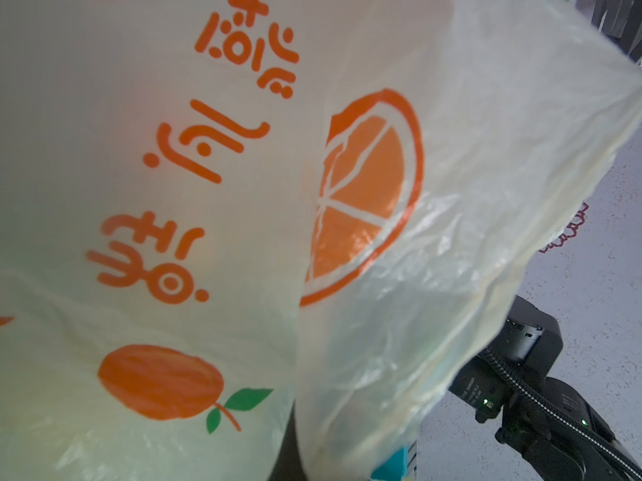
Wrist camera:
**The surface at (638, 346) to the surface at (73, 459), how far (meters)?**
0.830

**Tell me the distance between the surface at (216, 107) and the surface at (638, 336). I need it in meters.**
0.808

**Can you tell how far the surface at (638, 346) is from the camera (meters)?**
0.523

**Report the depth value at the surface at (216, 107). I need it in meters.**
0.114

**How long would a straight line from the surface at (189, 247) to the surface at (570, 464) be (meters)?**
0.329

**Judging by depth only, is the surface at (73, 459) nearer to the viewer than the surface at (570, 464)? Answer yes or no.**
yes

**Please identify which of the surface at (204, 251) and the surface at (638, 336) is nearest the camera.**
surface at (204, 251)

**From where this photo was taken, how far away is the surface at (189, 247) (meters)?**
0.119

